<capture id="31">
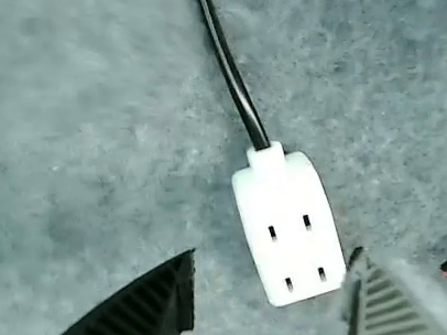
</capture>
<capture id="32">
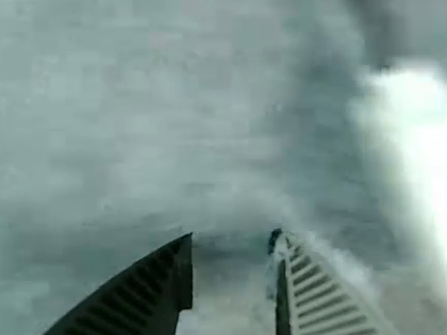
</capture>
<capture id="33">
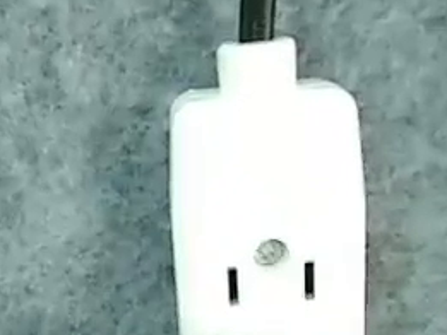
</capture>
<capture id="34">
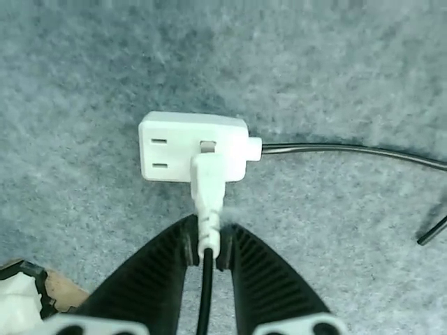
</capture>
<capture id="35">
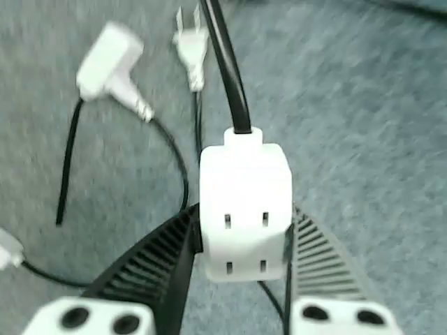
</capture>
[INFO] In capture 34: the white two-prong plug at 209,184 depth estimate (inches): 4.9
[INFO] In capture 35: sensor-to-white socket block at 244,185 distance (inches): 4.2
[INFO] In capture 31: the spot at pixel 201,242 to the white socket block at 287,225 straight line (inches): 1.5
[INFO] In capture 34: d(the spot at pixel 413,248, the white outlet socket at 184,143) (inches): 5.8
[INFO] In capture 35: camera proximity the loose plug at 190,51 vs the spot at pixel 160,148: loose plug at 190,51
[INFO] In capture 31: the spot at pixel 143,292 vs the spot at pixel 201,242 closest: spot at pixel 143,292
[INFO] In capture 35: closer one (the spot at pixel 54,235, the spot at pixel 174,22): spot at pixel 174,22
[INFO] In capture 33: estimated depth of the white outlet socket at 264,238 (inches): 5.0
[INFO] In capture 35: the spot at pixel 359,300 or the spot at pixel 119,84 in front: spot at pixel 359,300
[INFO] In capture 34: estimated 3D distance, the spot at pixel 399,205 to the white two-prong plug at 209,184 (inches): 4.4
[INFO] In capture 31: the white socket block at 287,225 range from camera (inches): 6.5
